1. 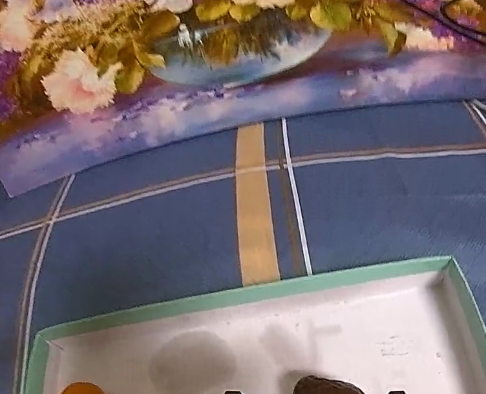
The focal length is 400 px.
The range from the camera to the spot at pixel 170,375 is 235 mm.
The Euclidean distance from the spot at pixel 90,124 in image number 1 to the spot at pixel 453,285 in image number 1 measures 368 mm.
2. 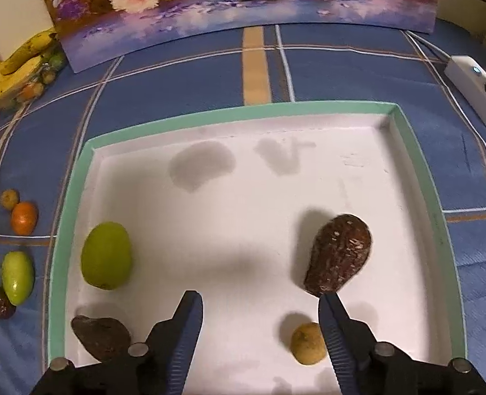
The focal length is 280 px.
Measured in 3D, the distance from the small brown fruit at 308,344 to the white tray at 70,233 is 209 mm.
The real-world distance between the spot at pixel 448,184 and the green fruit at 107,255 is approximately 282 mm.
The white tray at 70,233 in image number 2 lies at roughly 207 mm from the camera.
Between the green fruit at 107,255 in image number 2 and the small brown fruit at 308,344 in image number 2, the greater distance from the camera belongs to the green fruit.
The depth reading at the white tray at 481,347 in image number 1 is 180 mm.
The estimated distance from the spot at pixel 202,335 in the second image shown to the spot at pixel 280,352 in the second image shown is 54 mm.
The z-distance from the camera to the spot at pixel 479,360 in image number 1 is 181 mm.
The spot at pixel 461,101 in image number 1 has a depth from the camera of 373 mm.
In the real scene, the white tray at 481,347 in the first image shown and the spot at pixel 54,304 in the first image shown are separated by 317 mm, point to point.
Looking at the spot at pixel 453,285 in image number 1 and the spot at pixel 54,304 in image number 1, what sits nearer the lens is the spot at pixel 453,285 in image number 1.
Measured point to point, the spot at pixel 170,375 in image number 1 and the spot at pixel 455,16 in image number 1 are 397 mm apart.
